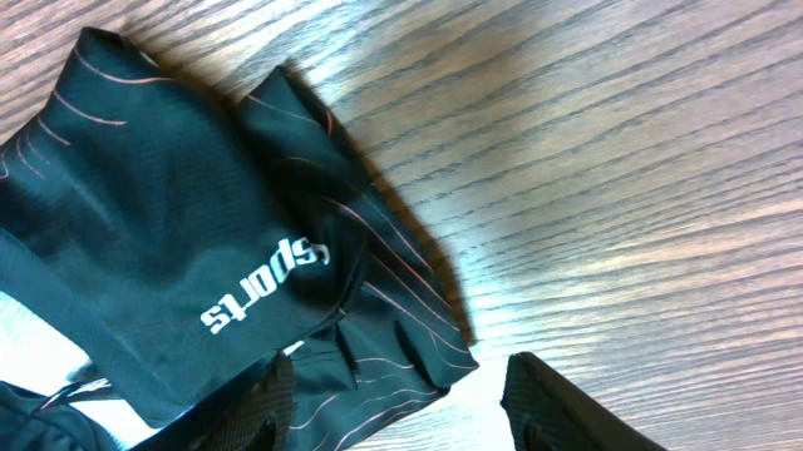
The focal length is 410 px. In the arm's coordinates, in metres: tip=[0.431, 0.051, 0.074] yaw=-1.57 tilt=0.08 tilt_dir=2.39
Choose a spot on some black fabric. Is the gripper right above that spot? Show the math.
Black fabric: at (54, 430)
Spot straight below the gripper: (408, 228)
Gap right in the image ≈ -0.204 m
Gap up in the image ≈ -0.141 m
Image right, in the arm's axes = (cos(yaw), sin(yaw)) = (cos(-1.57), sin(-1.57)) = (0.001, -1.000)
Image up, in the arm's axes = (-sin(yaw), cos(yaw)) = (1.000, 0.001)
Move = gap right × image right + gap up × image up = -0.204 × (0.001, -1.000) + (-0.141) × (1.000, 0.001) = (-0.141, 0.204) m
Goal = tip + move = (0.431, 0.051) + (-0.141, 0.204) = (0.290, 0.255) m
Length of the move = √((-0.141)² + 0.204²) = 0.248 m
Lined up (within 0.02 m)? 0.248 ≥ 0.02, so no
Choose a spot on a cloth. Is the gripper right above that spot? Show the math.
Cloth: at (207, 246)
Spot straight below the gripper: (408, 228)
Gap right in the image ≈ -0.060 m
Gap up in the image ≈ 0.012 m, after correcting for the viewing angle (in raw pixels, the point is below the landing spot)
Image right, in the arm's axes = (cos(yaw), sin(yaw)) = (cos(-1.57), sin(-1.57)) = (0.001, -1.000)
Image up, in the arm's axes = (-sin(yaw), cos(yaw)) = (1.000, 0.001)
Move = gap right × image right + gap up × image up = -0.060 × (0.001, -1.000) + 0.012 × (1.000, 0.001) = (0.012, 0.060) m
Goal = tip + move = (0.431, 0.051) + (0.012, 0.060) = (0.443, 0.111) m
Length of the move = √(0.012² + 0.060²) = 0.061 m
Lined up (within 0.02 m)? 0.061 ≥ 0.02, so no
